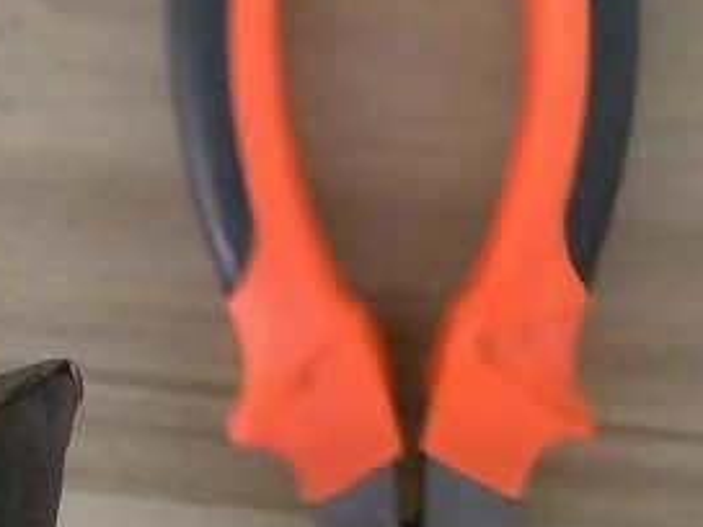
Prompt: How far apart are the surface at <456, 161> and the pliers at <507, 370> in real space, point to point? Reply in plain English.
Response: About 2.7 cm apart.

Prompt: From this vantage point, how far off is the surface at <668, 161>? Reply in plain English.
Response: Depth: 12.8 cm.

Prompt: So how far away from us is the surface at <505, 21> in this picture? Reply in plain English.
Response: Approximately 12.6 cm.

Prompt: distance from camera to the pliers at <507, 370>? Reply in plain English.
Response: 11.9 cm.

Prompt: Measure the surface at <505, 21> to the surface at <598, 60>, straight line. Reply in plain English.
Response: About 1.5 cm, straight-line.

